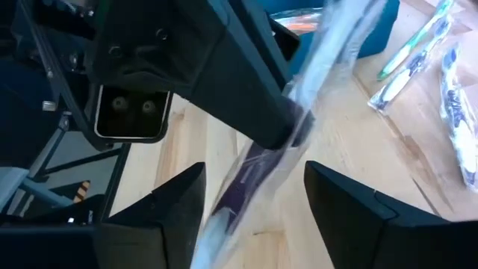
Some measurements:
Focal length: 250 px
Move the end effector until it points at the plastic-wrapped toothbrush seen at <415, 66> — how far in each direction, sideways and vertical?
0.224 meters to the right, 0.026 meters up.
How far ahead of the fingertips is the plastic-wrapped toothbrush seen at <415, 66>, measured along the gripper's pointing direction?
~0.234 meters.
